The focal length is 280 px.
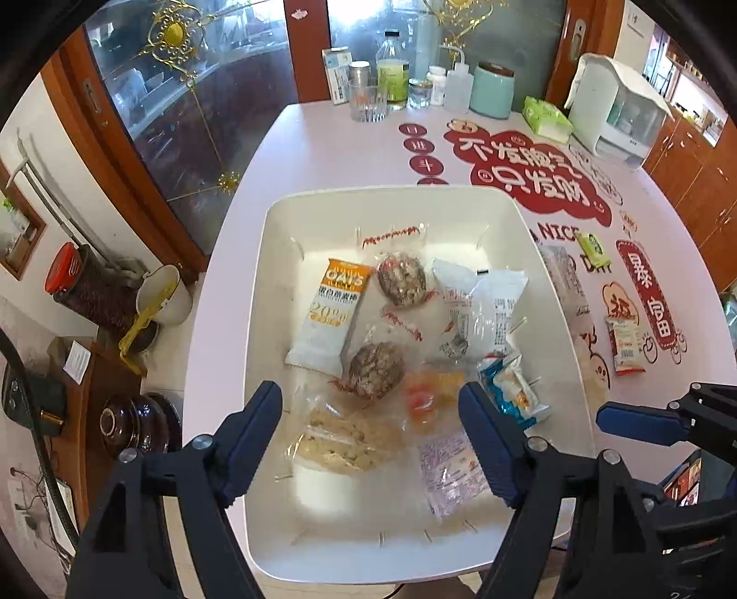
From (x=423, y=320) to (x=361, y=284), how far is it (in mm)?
71

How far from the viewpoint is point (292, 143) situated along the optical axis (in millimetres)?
456

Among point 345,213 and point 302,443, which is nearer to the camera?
point 302,443

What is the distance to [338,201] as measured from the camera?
262 millimetres

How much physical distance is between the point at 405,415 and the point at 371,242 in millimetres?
167

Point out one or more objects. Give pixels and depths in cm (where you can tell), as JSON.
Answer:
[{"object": "white bin", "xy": [392, 196], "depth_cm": 26.0}, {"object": "white appliance", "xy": [617, 110]}, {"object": "teal canister", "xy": [492, 90], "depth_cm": 45.1}, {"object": "crumbly pale packet", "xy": [341, 437], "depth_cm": 20.5}]

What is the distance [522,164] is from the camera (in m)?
0.42

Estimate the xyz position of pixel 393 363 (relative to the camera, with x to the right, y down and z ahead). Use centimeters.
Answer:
(2.2, 4.3, 23.6)

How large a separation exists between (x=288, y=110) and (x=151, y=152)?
537 millimetres

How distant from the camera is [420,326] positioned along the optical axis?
0.904ft

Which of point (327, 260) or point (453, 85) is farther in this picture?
point (453, 85)

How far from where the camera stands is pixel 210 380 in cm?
26.0

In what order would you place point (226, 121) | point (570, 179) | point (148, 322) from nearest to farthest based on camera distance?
point (570, 179), point (226, 121), point (148, 322)

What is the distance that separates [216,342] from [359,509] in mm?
224

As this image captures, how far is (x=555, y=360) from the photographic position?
19.4 cm

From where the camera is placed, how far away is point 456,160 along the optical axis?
1.369ft

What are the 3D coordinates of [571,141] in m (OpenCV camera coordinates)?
(0.546, -0.457, 0.503)

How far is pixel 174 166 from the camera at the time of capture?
2.332 ft
